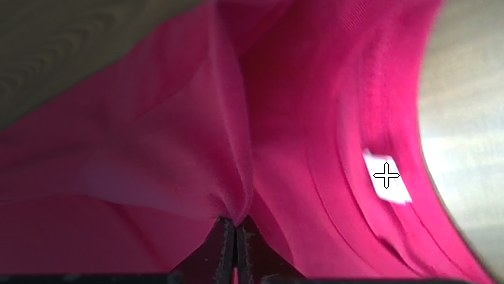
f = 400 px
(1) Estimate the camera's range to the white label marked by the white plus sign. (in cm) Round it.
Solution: 23 cm.
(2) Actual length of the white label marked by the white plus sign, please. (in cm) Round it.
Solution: 3 cm.
